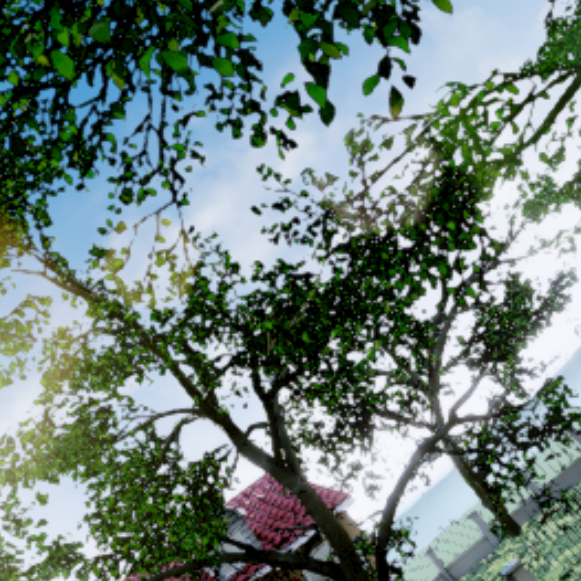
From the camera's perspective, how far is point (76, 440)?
16.4m

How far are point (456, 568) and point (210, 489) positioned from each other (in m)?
29.7

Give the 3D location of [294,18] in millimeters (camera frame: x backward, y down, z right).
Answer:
(-3251, -1301, 14)

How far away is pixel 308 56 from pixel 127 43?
0.94 metres

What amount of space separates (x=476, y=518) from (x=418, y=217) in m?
38.9

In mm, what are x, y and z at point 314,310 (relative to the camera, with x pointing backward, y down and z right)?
(-14064, 318, 432)

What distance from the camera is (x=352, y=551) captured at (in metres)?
14.2

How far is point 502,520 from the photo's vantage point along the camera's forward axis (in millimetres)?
40661

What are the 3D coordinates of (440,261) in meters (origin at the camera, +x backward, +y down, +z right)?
(-7.40, -0.34, 1.52)

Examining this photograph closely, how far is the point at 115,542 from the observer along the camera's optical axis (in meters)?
13.1

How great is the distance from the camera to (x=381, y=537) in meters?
14.8

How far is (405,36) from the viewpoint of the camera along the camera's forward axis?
3401 mm

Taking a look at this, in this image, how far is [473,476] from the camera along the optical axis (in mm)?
39700

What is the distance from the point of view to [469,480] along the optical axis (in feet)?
135

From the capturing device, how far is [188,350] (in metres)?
16.8
